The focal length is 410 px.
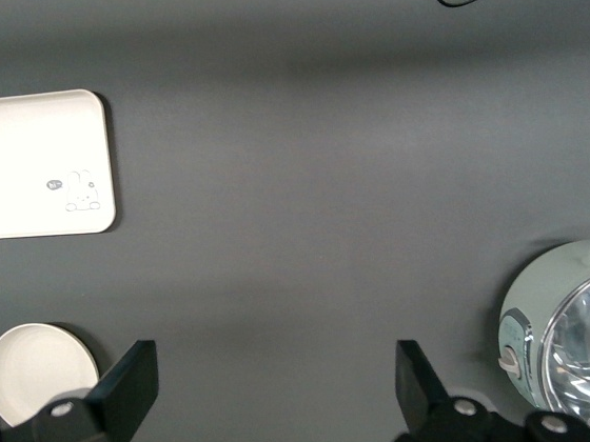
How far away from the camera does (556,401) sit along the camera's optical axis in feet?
1.521

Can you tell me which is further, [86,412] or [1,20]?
[1,20]

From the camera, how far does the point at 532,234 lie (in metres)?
0.574

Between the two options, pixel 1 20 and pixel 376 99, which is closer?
pixel 376 99

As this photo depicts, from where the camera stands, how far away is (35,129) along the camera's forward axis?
64.0 centimetres

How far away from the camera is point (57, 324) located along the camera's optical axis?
0.682 meters

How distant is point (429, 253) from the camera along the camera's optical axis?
0.594 meters

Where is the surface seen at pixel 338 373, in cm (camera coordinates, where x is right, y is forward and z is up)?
(6.7, 63.4, -23.5)

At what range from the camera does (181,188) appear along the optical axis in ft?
2.056

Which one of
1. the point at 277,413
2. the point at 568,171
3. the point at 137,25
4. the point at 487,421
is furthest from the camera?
the point at 277,413

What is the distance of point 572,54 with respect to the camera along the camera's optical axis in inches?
21.19

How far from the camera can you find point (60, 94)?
626mm

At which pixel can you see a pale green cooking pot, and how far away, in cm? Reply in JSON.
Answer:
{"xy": [571, 326], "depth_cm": 55.8}

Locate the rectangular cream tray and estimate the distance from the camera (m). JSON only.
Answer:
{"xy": [30, 163], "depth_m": 0.649}

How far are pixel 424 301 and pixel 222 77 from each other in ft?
1.463

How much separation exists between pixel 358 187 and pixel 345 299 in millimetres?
169

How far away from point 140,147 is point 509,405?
682 mm

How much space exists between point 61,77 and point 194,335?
45.7 centimetres

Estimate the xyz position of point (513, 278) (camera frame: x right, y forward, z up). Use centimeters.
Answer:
(31.5, 58.5, -8.3)

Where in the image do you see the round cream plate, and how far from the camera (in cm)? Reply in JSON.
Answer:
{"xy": [38, 373], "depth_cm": 69.3}
